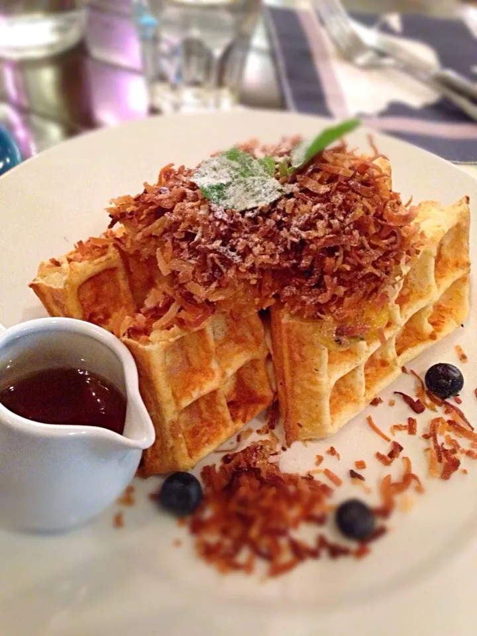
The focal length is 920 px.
Q: camera to the spot at 93,156 distance pls
Report lengths in m.
A: 0.402 meters
Q: I wonder if the blueberry at pixel 181,493 is further away from the camera than the waffle at pixel 374,362. True or false?
A: false
Q: Pick the nearer of the green herb garnish at pixel 258,173 and the spot at 151,164.
A: the green herb garnish at pixel 258,173
